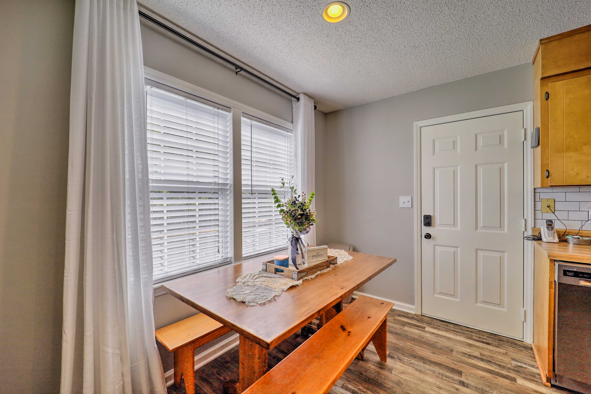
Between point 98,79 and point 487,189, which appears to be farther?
point 487,189

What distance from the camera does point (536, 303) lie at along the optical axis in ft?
6.72

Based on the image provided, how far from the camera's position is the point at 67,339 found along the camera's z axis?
1.20m

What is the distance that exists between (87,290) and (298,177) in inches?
82.6

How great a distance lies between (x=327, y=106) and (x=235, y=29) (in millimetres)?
1715

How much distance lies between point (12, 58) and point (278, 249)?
7.72 ft

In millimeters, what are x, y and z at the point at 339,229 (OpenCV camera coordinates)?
(597, 438, 3424)

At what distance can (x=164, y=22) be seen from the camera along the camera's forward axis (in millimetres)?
1755

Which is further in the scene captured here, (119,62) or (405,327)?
(405,327)

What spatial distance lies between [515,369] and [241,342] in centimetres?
212

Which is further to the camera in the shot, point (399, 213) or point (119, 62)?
point (399, 213)

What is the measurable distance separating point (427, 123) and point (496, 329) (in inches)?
85.0

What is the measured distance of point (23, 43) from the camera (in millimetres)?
1236

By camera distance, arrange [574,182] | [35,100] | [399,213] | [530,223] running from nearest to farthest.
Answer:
[35,100]
[574,182]
[530,223]
[399,213]

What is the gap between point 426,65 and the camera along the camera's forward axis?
90.3 inches

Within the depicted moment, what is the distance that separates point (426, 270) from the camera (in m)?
2.76

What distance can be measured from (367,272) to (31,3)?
7.81 feet

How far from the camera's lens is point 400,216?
294cm

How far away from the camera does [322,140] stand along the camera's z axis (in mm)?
3500

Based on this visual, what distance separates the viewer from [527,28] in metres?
1.78

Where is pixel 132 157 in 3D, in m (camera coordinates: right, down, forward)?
(-0.96, -0.24, 1.47)

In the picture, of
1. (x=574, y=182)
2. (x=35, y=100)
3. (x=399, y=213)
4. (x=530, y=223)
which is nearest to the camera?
(x=35, y=100)

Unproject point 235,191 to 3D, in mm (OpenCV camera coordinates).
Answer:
(-542, -48, 2271)
